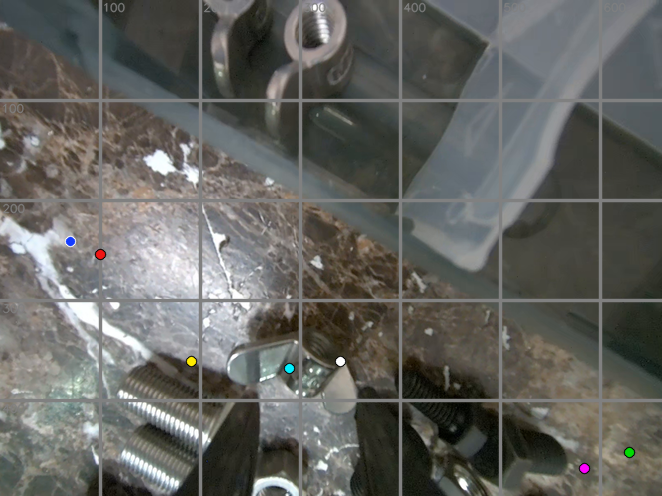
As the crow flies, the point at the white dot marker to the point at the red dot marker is 4 inches.
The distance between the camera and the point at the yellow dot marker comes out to 4 inches.
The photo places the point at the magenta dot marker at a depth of 5 inches.
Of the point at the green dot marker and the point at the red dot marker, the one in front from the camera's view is the point at the red dot marker.
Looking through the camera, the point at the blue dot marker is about 4 inches away.
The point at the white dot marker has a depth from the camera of 4 inches.
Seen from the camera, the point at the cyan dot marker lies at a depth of 4 inches.
